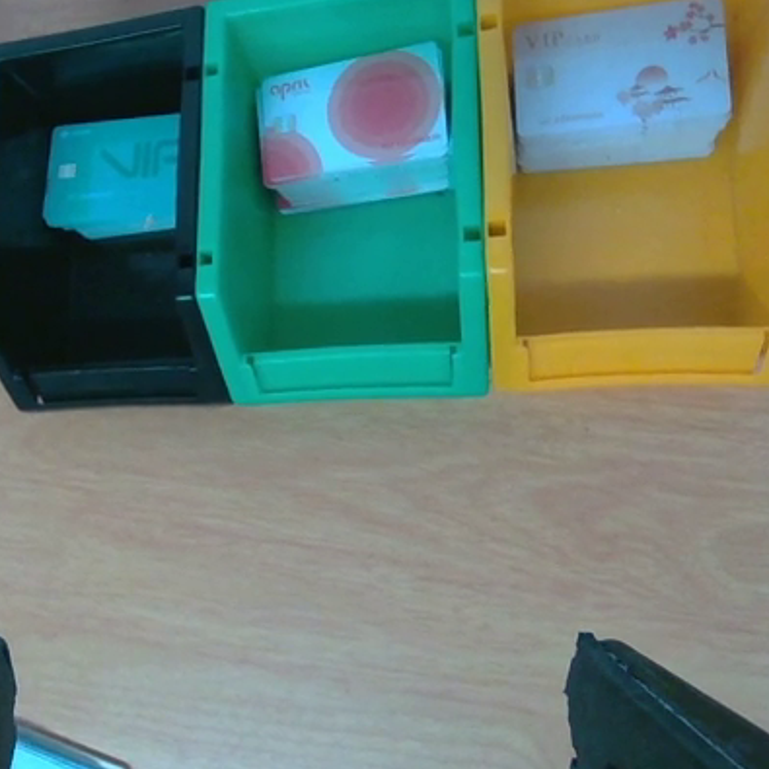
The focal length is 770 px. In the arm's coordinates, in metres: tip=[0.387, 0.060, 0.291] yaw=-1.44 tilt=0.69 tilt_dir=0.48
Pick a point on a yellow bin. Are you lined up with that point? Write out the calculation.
Yellow bin: at (676, 269)
Going straight down, the gripper lands at: (452, 590)
Offset right in the image ≈ 0.107 m
Offset up in the image ≈ 0.144 m
Image right, in the arm's axes = (cos(yaw), sin(yaw)) = (cos(-1.44), sin(-1.44)) = (0.130, -0.991)
Image up, in the arm's axes = (-sin(yaw), cos(yaw)) = (0.991, 0.130)
Move = offset right · image right + offset up · image up = 0.107 · (0.130, -0.991) + 0.144 · (0.991, 0.130) = (0.157, -0.087) m
Target = tip + move = (0.387, 0.060) + (0.157, -0.087) = (0.544, -0.027) m
Length of the move = √(0.157² + (-0.087)²) = 0.179 m
Lined up (within 0.02 m)? 0.179 ≥ 0.02, so no
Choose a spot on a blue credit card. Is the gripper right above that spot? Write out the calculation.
Blue credit card: at (109, 170)
Going straight down, the gripper lands at: (452, 590)
Offset right in the image ≈ -0.167 m
Offset up in the image ≈ 0.216 m
Image right, in the arm's axes = (cos(yaw), sin(yaw)) = (cos(-1.44), sin(-1.44)) = (0.130, -0.991)
Image up, in the arm's axes = (-sin(yaw), cos(yaw)) = (0.991, 0.130)
Move = offset right · image right + offset up · image up = -0.167 · (0.130, -0.991) + 0.216 · (0.991, 0.130) = (0.192, 0.194) m
Target = tip + move = (0.387, 0.060) + (0.192, 0.194) = (0.579, 0.254) m
Length of the move = √(0.192² + 0.194²) = 0.273 m
Lined up (within 0.02 m)? 0.273 ≥ 0.02, so no
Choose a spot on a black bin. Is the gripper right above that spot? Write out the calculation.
Black bin: at (80, 322)
Going straight down, the gripper lands at: (452, 590)
Offset right in the image ≈ -0.200 m
Offset up in the image ≈ 0.143 m
Image right, in the arm's axes = (cos(yaw), sin(yaw)) = (cos(-1.44), sin(-1.44)) = (0.130, -0.991)
Image up, in the arm's axes = (-sin(yaw), cos(yaw)) = (0.991, 0.130)
Move = offset right · image right + offset up · image up = -0.200 · (0.130, -0.991) + 0.143 · (0.991, 0.130) = (0.116, 0.217) m
Target = tip + move = (0.387, 0.060) + (0.116, 0.217) = (0.503, 0.277) m
Length of the move = √(0.116² + 0.217²) = 0.246 m
Lined up (within 0.02 m)? 0.246 ≥ 0.02, so no
